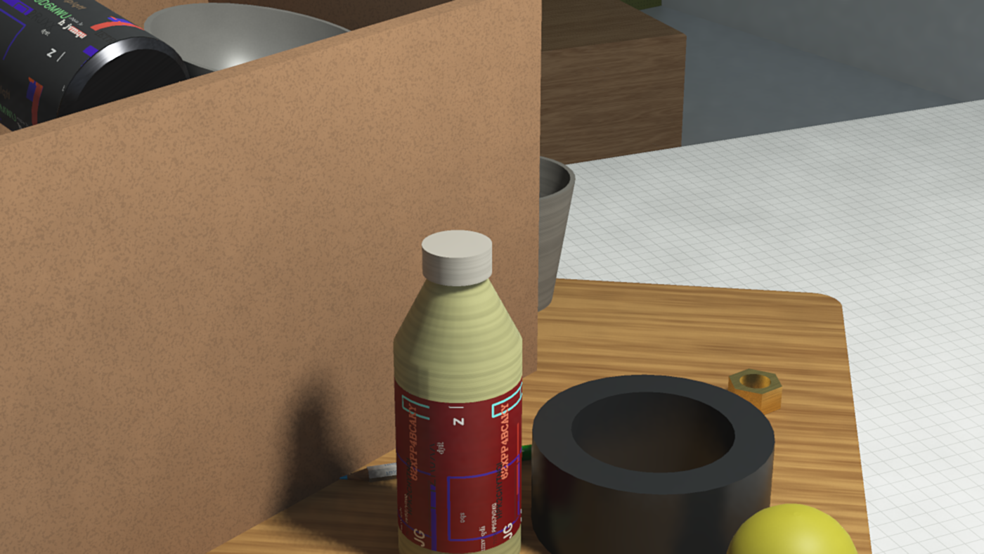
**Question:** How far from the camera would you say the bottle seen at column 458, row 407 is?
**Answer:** 72 cm.

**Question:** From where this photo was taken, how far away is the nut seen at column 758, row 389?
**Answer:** 89 cm.

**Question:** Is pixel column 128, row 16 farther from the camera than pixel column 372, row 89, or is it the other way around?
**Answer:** Pixel column 128, row 16.

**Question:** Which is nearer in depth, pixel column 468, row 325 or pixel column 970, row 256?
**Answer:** Pixel column 468, row 325.

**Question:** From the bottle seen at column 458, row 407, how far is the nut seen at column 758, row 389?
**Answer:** 23 cm.

